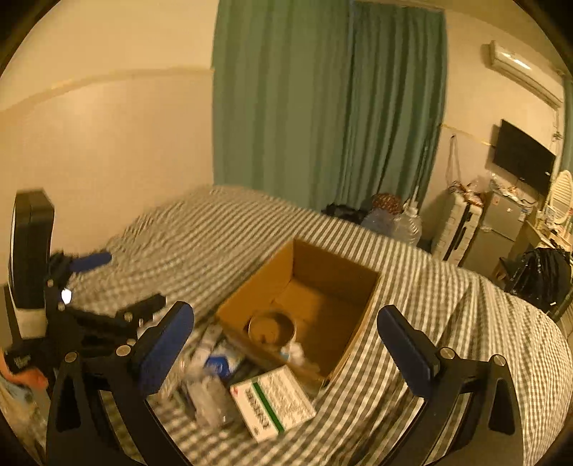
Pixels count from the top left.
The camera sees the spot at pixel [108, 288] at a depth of 34 centimetres.
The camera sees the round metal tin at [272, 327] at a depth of 39 centimetres.
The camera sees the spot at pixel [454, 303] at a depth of 38 centimetres.
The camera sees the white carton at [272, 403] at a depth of 20 centimetres.
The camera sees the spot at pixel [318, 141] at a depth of 160 centimetres.
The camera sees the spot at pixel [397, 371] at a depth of 31 centimetres.
